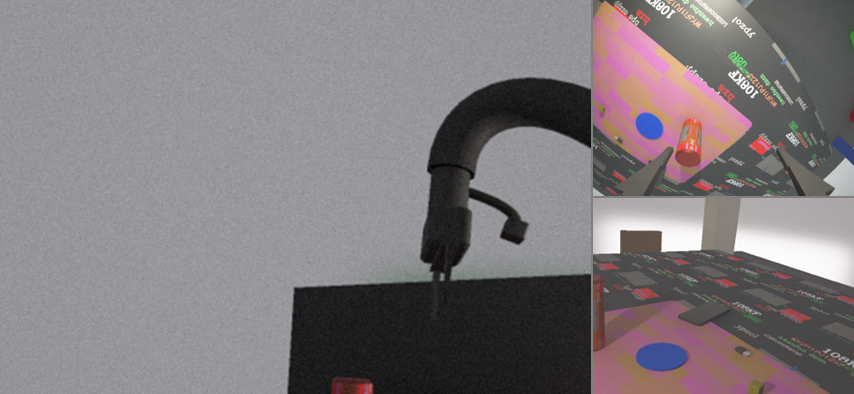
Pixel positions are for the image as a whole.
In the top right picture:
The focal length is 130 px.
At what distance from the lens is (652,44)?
275mm

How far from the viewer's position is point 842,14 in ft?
3.710

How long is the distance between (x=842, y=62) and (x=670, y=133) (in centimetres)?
231.9

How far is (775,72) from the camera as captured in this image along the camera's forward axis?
1.111 feet

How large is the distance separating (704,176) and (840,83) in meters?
2.273

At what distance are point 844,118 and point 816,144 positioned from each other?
234.3 centimetres

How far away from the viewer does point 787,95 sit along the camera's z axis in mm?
367

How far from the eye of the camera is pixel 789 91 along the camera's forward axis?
0.364 metres

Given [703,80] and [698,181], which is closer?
[703,80]

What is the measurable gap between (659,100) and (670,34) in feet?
0.567

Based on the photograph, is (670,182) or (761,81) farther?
(670,182)

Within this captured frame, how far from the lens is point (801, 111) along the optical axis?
0.395m

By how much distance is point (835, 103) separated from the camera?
1.621 metres

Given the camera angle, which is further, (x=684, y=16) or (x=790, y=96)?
(x=790, y=96)

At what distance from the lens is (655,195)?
1.585ft

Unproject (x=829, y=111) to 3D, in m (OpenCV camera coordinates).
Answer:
(1.728, 0.228, 1.658)

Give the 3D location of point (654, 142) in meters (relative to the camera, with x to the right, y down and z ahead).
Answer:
(-0.220, 0.142, 0.368)
